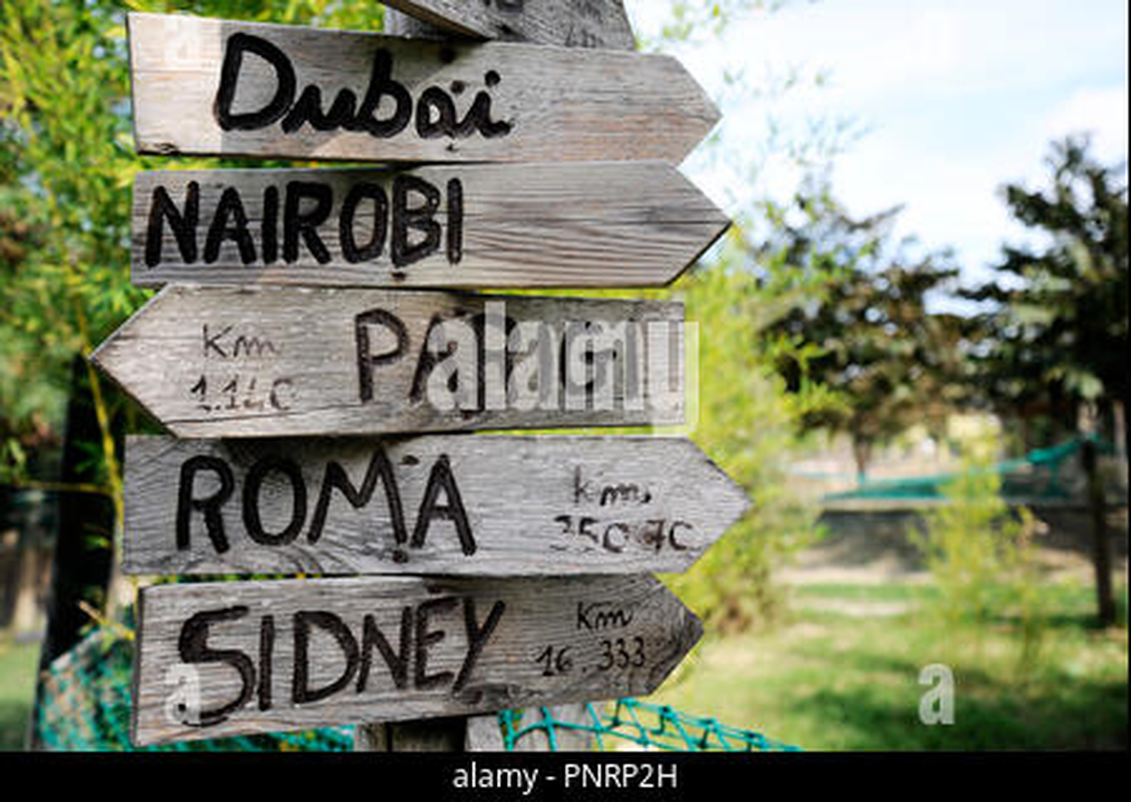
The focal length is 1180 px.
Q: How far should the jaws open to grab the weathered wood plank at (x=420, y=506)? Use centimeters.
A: about 11.6 centimeters
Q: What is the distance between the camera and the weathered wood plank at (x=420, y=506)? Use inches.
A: about 41.4 inches
